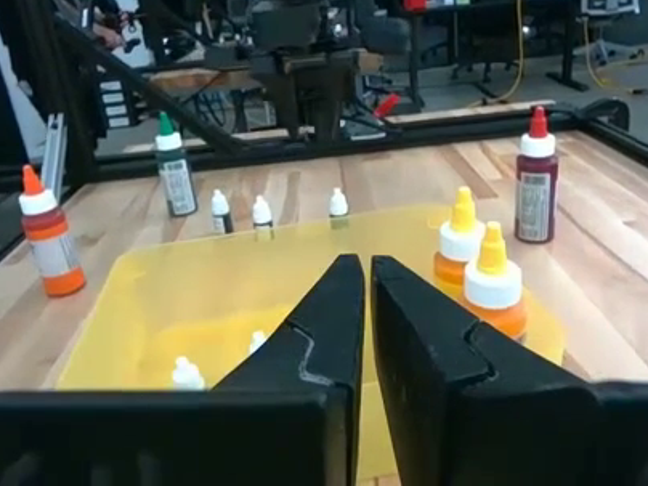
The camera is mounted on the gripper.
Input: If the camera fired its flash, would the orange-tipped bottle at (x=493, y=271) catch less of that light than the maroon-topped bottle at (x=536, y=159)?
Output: No
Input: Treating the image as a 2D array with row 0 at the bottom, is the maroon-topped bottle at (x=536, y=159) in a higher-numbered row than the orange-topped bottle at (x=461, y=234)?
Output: Yes
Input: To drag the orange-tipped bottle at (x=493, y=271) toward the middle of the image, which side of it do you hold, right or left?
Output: Left
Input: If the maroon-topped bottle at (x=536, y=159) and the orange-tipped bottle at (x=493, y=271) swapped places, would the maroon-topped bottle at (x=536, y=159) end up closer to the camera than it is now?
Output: Yes
